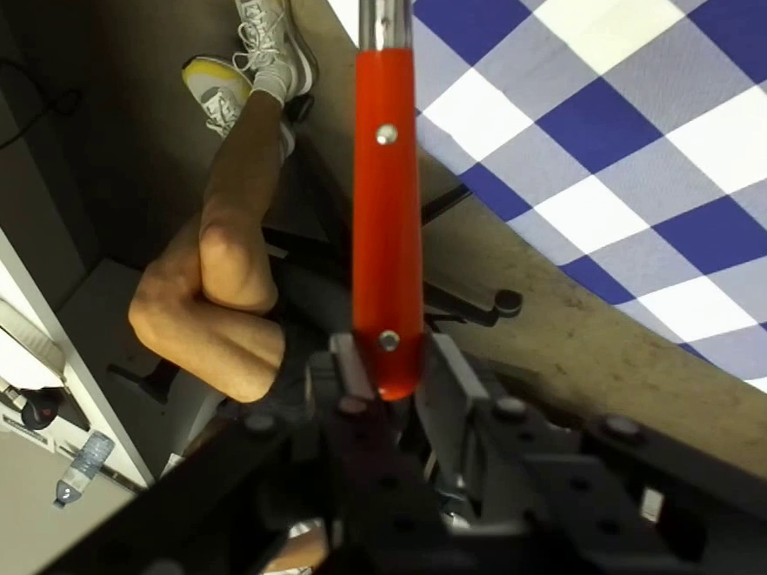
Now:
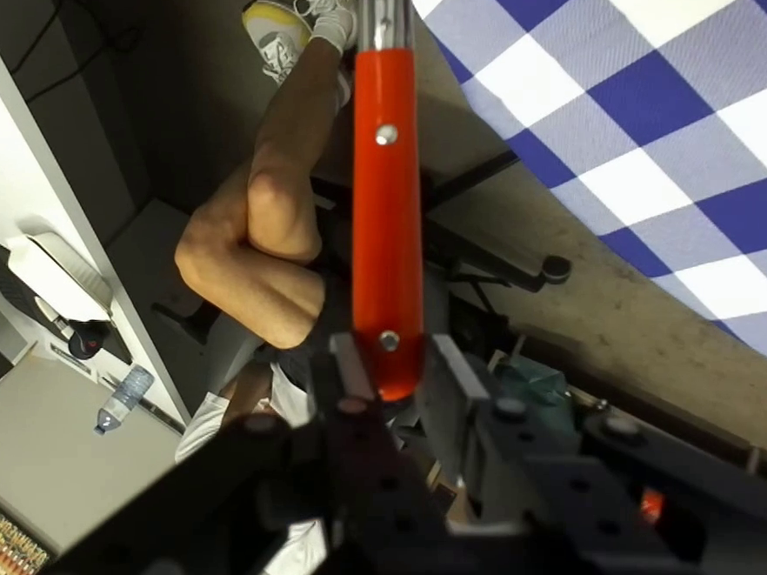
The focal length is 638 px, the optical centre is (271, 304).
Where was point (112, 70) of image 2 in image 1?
[55, 133]
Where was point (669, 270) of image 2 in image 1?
[632, 296]
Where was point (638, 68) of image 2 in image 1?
[585, 96]
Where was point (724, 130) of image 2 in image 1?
[675, 152]
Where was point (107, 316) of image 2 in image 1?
[60, 382]
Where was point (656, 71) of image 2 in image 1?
[602, 98]
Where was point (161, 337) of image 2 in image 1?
[119, 399]
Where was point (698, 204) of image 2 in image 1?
[655, 228]
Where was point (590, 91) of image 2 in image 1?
[539, 122]
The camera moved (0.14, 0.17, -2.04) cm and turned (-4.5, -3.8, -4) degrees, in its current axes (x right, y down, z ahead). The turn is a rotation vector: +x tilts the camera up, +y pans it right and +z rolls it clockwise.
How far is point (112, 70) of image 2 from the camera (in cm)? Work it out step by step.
Match in image 1: (55, 133)
Lens distortion: small
Without the rotation = (55, 133) rotated by (4.5, 3.8, 4) degrees = (111, 69)
Disparity in x = 111 - 112 = -1 px, too small to triangulate
Estimated depth ≈ 211.9 cm
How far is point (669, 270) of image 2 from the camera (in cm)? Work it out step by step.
Match in image 1: (632, 296)
Lens distortion: small
Without the rotation = (632, 296) rotated by (4.5, 3.8, 4) degrees = (693, 272)
Disparity in x = 693 - 669 = 24 px
Pixels from centre = 693 - 271 = 422 px
Depth = (focal length * move right - pixels from centre * move ahead) / disparity = (638 * 0.14 - 422 * (-2.04)) / 24 = (89.32 - (-860.88)) / 24 = 950.2 / 24 = 39.6 cm
